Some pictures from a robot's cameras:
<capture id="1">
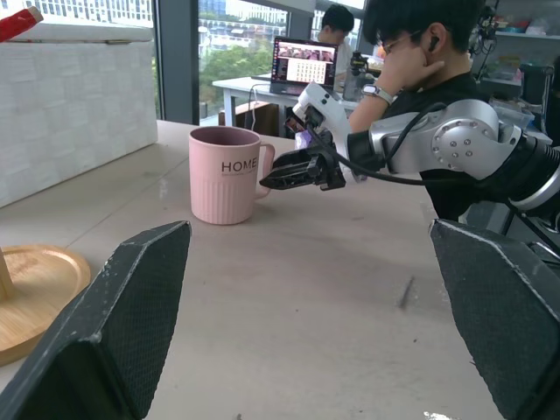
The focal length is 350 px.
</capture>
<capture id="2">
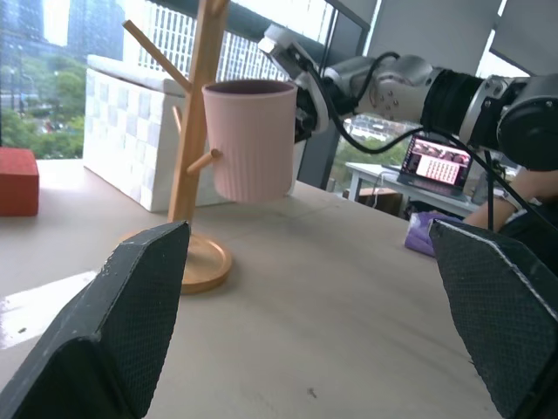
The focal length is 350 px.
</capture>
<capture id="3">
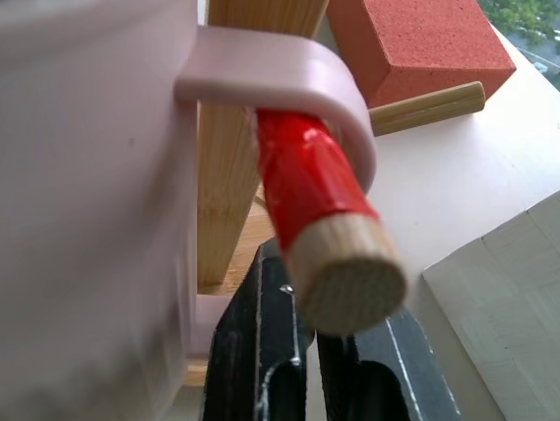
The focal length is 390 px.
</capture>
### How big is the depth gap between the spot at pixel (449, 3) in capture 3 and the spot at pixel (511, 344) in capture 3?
The spot at pixel (449, 3) in capture 3 is farther by 117 mm.

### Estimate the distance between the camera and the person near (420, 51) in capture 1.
I'd say 757 mm.

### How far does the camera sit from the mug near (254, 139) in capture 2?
It's roughly 298 mm from the lens.

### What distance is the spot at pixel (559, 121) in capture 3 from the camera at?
Depth: 393 mm.

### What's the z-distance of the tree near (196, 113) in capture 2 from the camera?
Close to 317 mm.

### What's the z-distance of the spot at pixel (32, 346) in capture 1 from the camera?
About 232 mm from the camera.

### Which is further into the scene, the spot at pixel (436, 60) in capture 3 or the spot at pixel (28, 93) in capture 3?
The spot at pixel (436, 60) in capture 3, by depth.

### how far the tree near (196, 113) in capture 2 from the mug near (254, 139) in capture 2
Roughly 64 mm.

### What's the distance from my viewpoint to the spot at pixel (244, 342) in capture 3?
Roughly 62 mm.

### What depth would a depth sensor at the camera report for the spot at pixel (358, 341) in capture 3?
64 mm or so.

